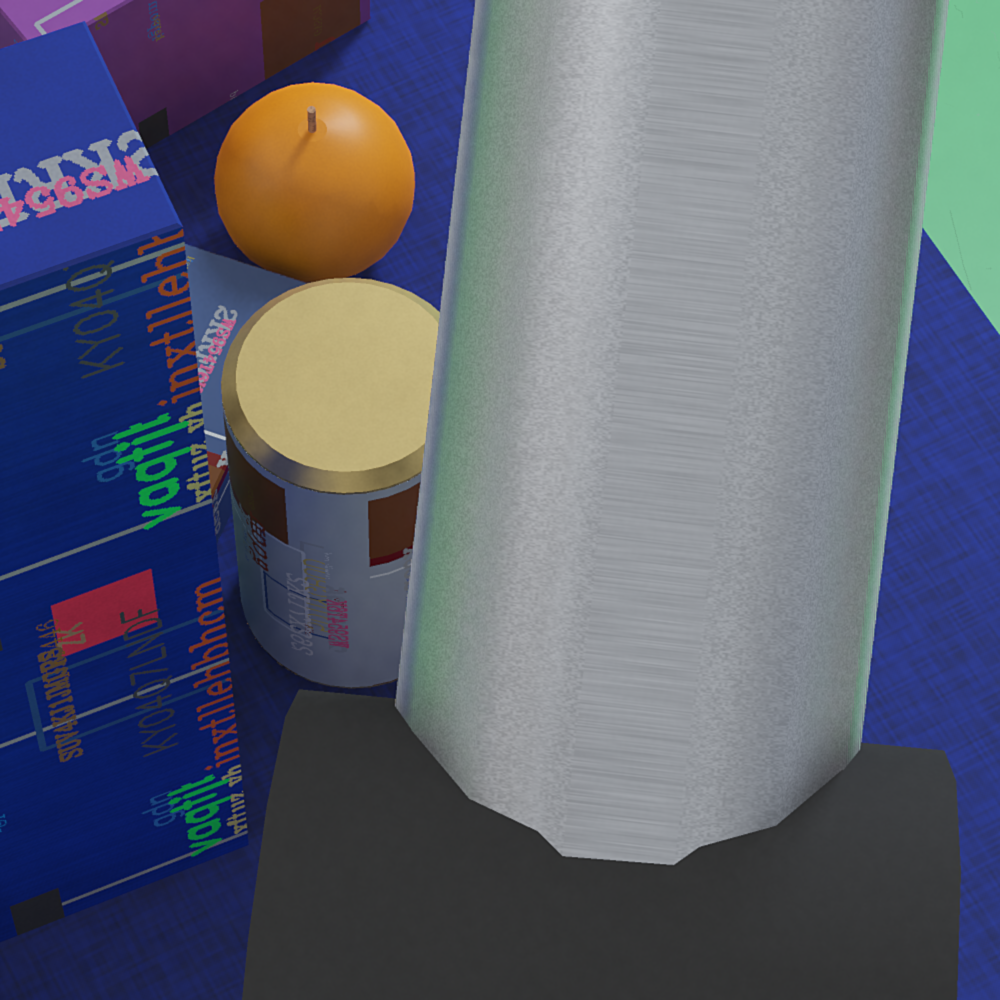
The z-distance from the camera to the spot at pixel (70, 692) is 84.8 centimetres.
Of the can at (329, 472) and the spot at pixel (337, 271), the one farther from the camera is the spot at pixel (337, 271).
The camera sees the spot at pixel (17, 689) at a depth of 83.5 centimetres.
